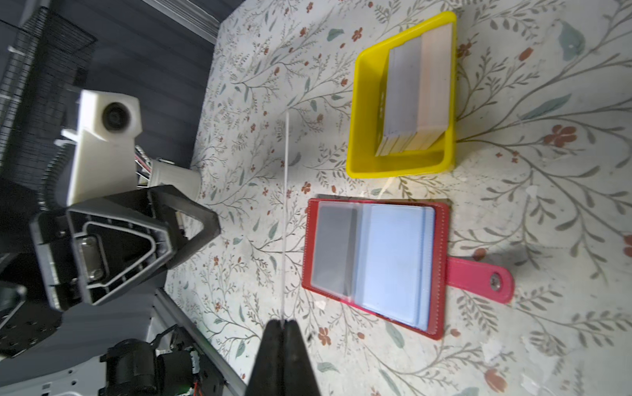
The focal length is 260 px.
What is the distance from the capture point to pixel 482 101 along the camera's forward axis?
9.35 inches

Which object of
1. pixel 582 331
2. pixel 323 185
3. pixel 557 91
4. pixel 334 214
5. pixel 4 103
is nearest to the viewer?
pixel 582 331

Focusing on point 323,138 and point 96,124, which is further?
point 323,138

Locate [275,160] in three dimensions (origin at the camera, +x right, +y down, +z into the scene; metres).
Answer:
(-0.069, -0.057, 0.419)

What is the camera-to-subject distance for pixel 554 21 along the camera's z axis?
0.704 feet

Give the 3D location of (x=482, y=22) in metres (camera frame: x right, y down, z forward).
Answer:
(0.147, -0.146, 0.247)

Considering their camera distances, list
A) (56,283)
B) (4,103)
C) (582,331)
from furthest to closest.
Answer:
1. (4,103)
2. (582,331)
3. (56,283)

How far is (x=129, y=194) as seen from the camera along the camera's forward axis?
0.585ft

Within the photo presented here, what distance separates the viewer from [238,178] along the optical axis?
1.602 ft

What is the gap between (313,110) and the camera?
380mm

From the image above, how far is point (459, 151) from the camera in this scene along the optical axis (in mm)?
243

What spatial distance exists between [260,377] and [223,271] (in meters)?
0.436

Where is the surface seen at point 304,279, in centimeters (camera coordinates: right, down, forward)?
(-1.7, 9.3, 33.0)

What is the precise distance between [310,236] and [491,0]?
27.6 cm

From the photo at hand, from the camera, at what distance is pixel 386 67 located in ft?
0.903

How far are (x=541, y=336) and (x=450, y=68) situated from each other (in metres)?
0.183

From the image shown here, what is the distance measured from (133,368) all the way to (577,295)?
0.516 m

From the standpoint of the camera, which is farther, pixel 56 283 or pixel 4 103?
pixel 4 103

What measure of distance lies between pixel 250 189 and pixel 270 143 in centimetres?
8.4

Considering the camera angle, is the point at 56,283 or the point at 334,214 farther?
the point at 334,214

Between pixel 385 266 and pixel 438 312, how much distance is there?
0.053 meters

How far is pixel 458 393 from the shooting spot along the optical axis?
217 mm

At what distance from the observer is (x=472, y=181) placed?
234 millimetres
